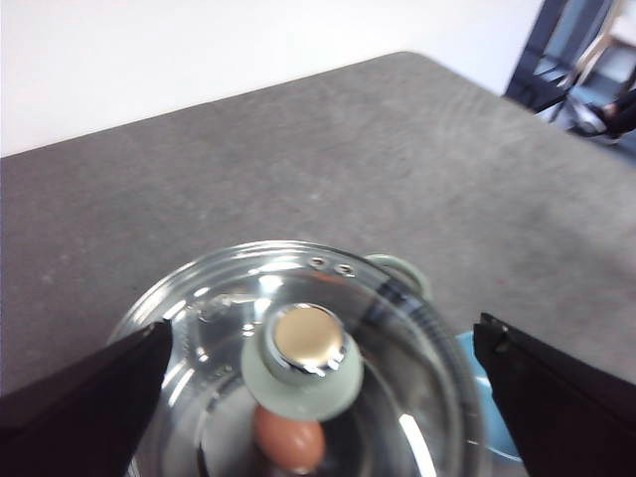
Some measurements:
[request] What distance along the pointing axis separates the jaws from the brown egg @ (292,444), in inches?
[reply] 5.3 inches
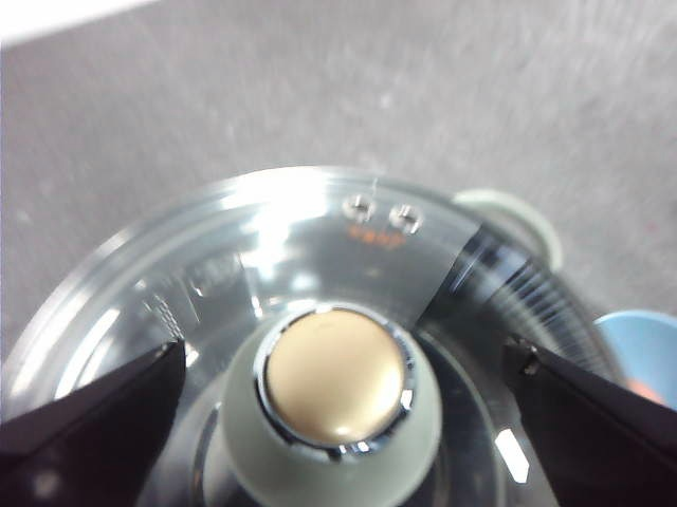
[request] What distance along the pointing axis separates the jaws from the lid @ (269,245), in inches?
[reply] 4.4 inches
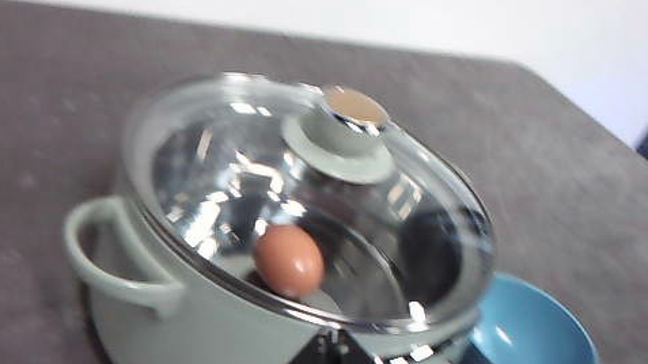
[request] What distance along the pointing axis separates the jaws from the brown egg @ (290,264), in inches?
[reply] 9.9 inches
